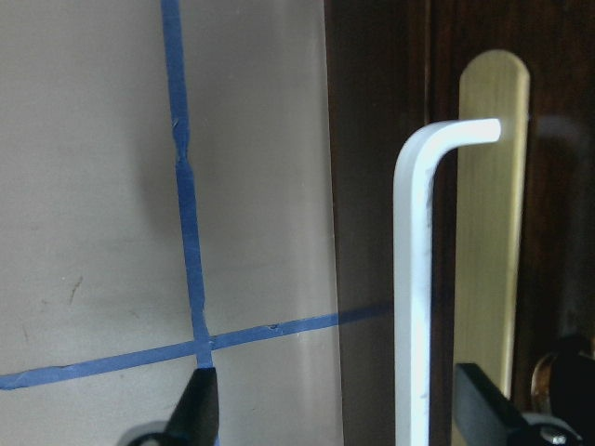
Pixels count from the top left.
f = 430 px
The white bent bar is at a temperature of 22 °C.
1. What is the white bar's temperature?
22 °C
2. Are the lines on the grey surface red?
No, the lines are blue.
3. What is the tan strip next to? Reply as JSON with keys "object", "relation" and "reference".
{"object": "tan strip", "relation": "next to", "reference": "white bent bar"}
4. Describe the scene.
A white bar with a bent end runs up the photo in front of a dark brown surface, beside a tan strip with a rounded end. To the left is a grey surface crossed by blue lines. Dark gripper fingers show at the bottom edge.
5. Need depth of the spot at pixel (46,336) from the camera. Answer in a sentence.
That's 0.259 m.
